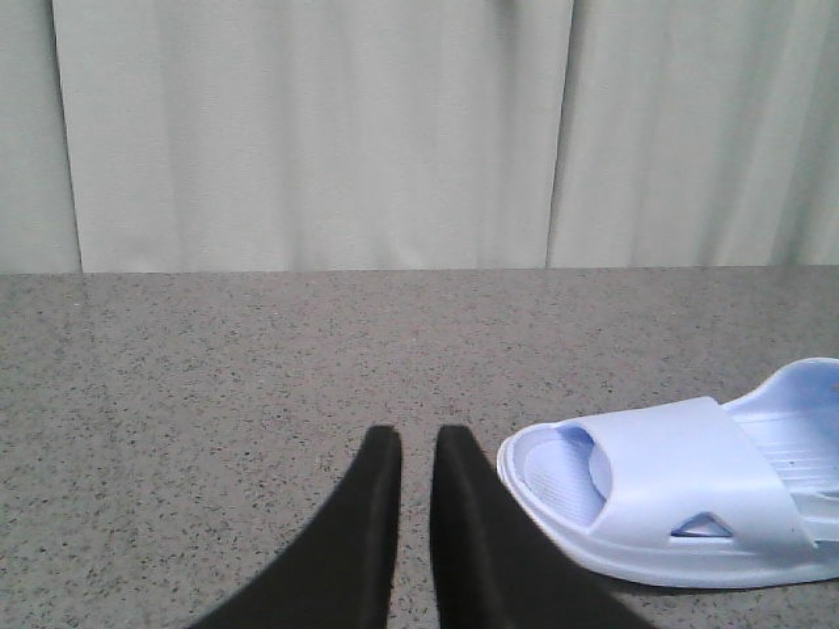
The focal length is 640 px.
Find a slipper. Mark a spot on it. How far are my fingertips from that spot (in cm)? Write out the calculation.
Where the fingertips would meet: pixel (418, 472), depth ≈ 11.6 cm
Slipper: pixel (700, 492), depth ≈ 29.5 cm
Forward = object depth - fingertip depth = 29.5 - 11.6 = 17.9 cm
Right of the fingertips ≈ 12.7 cm
Down from the fingertips ≈ 5.9 cm
Total distance = √(forward² + right² + down²) = √(17.9² + 12.7² + 5.9²) = 22.7 cm
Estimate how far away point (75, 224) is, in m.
0.57
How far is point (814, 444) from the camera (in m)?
0.35
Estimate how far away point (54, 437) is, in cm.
37.8
